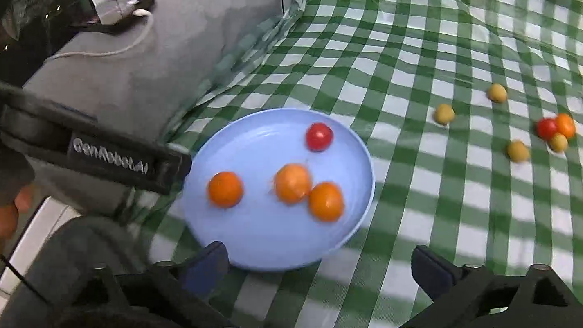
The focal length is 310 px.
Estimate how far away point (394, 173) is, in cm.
33.2
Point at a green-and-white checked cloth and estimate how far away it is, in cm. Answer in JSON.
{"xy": [421, 5], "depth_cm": 49.8}
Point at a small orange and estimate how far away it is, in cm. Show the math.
Location: (325, 202)
Edge pixels: (326, 182), (326, 221)
Size in pixels = 221 - 182 = 39 px
Actual size ≈ 3.7 cm
Distance from the camera = focal length × actual size / size in pixels = 310 × 3.7 / 39 = 29.4 cm
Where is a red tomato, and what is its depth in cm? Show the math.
Location: (318, 134)
Edge pixels: (319, 122), (319, 151)
Size in pixels = 151 - 122 = 29 px
Actual size ≈ 3.2 cm
Distance from the camera = focal length × actual size / size in pixels = 310 × 3.2 / 29 = 34.2 cm
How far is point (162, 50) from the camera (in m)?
0.325
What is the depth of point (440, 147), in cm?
35.1
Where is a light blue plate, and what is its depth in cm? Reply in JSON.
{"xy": [264, 234], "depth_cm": 29.2}
